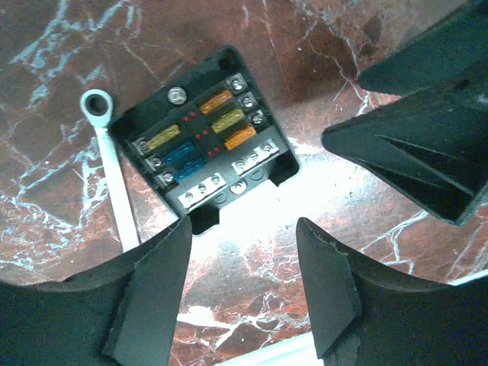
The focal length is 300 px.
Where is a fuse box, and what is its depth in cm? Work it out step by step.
Position in the image: (202, 149)
Endpoints: (149, 182), (267, 105)
Apparent size = √((267 - 149)² + (182 - 105)²) = 141 px
True size ≈ 8.5 cm
Depth = focal length × true size / apparent size = 300 × 8.5 / 141 = 18.1 cm
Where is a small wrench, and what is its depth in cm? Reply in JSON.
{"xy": [110, 171], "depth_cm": 19.9}
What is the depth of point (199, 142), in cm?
17.9
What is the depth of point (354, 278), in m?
0.073
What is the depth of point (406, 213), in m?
0.251
